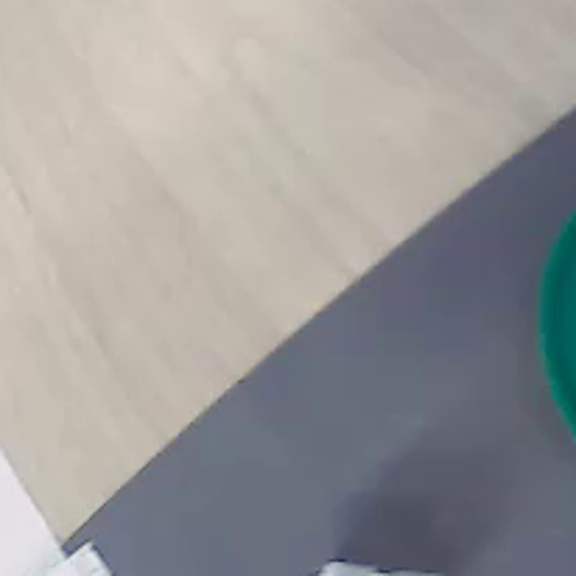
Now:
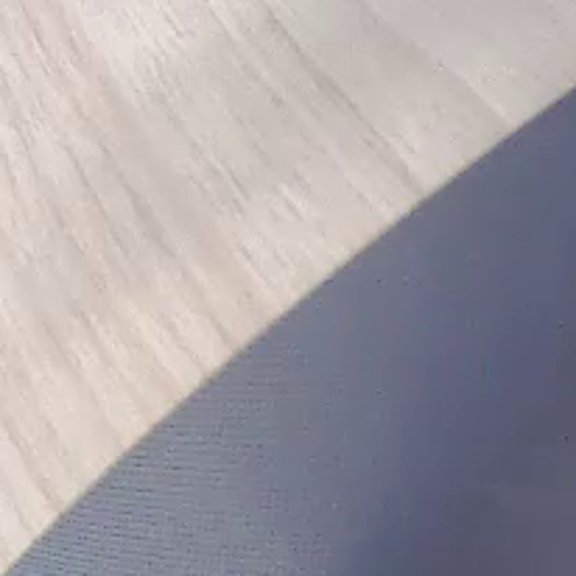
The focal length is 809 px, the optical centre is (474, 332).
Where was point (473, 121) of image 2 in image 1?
[379, 244]
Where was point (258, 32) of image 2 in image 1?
[270, 195]
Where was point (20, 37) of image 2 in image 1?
[123, 183]
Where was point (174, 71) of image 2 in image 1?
[226, 215]
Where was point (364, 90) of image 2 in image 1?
[326, 229]
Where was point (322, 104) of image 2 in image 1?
[305, 236]
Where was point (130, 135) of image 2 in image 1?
[204, 249]
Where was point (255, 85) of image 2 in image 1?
[271, 225]
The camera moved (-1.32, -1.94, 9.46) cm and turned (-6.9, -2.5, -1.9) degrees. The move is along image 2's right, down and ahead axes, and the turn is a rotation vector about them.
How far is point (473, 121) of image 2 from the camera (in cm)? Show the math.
Same point in image 1: (379, 244)
Lens distortion: too large to triangulate
Estimated depth ≈ 8.9 cm
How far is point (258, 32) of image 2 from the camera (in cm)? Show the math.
Same point in image 1: (270, 195)
Lens distortion: too large to triangulate
Estimated depth ≈ 9.1 cm
